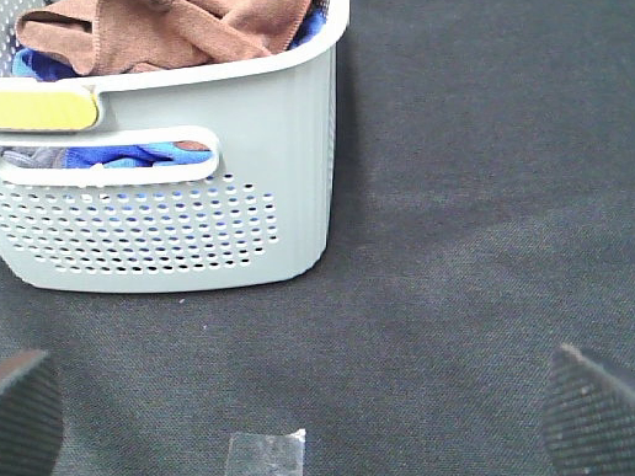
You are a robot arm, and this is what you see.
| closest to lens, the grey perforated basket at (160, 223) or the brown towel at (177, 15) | the grey perforated basket |
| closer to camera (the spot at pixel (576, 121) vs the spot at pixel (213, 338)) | the spot at pixel (213, 338) |
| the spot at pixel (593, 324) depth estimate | 39.9 cm |
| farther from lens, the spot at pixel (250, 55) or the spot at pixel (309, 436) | the spot at pixel (250, 55) |
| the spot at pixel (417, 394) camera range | 37.3 cm |
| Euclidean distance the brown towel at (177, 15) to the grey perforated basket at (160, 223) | 16.6 cm |
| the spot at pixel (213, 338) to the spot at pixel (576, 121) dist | 35.5 cm |
